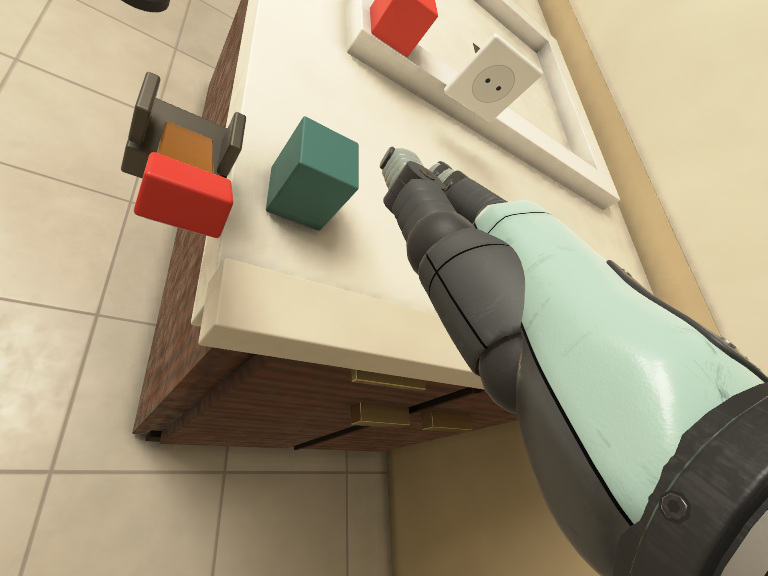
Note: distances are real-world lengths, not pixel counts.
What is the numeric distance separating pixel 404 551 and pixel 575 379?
4.262 ft

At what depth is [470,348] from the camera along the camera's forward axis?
0.102 meters

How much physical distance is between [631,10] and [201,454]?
146.9cm

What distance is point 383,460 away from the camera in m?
1.315

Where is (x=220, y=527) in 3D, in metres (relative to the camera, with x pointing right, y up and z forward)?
(-0.385, -0.563, 0.989)

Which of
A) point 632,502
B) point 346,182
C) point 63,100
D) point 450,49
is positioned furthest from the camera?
point 63,100

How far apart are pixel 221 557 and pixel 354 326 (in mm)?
942

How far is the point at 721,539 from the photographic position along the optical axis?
5.1cm

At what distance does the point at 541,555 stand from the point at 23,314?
1.223m

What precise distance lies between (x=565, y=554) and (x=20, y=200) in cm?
145.1

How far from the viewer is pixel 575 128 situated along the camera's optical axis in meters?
0.859

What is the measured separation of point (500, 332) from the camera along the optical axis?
0.097 metres

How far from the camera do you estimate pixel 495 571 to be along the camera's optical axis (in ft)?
3.023

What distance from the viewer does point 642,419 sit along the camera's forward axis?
0.066 meters

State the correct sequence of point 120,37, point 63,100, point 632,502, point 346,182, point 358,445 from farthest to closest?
point 120,37
point 63,100
point 358,445
point 346,182
point 632,502

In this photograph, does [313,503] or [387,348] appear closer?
[387,348]

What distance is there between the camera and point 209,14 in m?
1.692

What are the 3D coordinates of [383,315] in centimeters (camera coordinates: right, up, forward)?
(0.0, -2.2, 34.3)

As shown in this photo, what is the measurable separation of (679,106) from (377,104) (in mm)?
695

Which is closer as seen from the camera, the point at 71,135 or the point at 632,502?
the point at 632,502

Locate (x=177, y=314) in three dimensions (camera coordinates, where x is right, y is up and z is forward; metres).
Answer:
(-0.401, -0.051, 0.817)

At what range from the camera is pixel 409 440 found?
3.508ft

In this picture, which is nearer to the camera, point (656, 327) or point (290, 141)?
point (656, 327)
